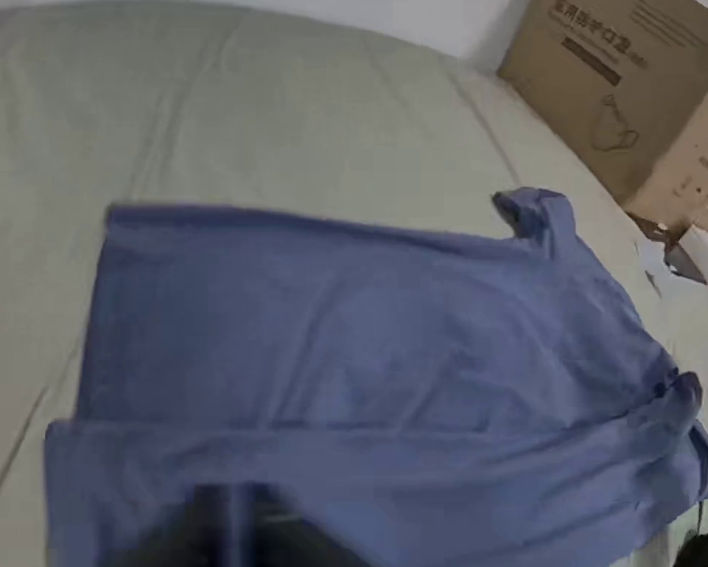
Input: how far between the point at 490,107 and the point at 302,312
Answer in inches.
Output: Close to 29.7 in.
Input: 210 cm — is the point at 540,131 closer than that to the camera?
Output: Yes.
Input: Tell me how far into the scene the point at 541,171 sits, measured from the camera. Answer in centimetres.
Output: 70.6 cm.
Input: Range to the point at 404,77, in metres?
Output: I'd estimate 0.766 m.
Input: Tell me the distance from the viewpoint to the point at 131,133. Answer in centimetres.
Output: 38.3 cm from the camera.
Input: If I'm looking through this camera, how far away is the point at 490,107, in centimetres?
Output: About 84.8 cm.
